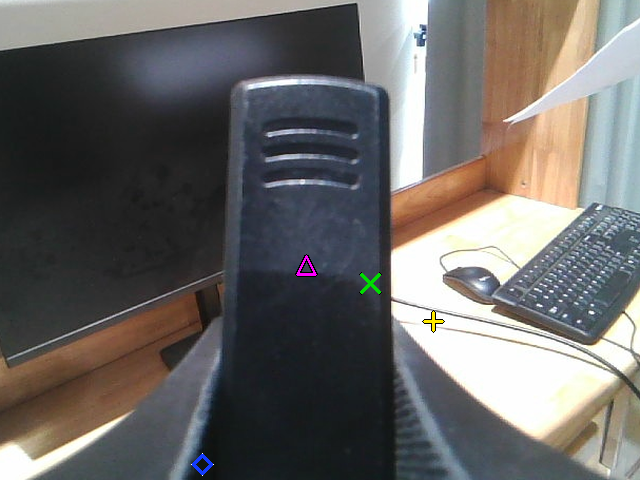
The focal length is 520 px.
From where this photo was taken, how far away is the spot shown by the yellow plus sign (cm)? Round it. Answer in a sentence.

The camera is separated from the spot shown by the yellow plus sign by 82 centimetres.

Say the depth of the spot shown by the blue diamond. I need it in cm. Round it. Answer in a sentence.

From the viewpoint of this photo, the spot shown by the blue diamond is 7 centimetres away.

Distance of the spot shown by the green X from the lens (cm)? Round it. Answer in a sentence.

The spot shown by the green X has a depth from the camera of 9 centimetres.

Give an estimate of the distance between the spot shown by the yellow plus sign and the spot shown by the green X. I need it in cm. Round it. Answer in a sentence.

The real-world distance between the spot shown by the yellow plus sign and the spot shown by the green X is approximately 76 centimetres.

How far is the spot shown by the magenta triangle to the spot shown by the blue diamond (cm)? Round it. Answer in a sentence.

Between the spot shown by the magenta triangle and the spot shown by the blue diamond, the distance is 4 centimetres.

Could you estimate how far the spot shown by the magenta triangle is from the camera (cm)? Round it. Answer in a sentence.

The picture puts the spot shown by the magenta triangle at a depth of 9 centimetres.

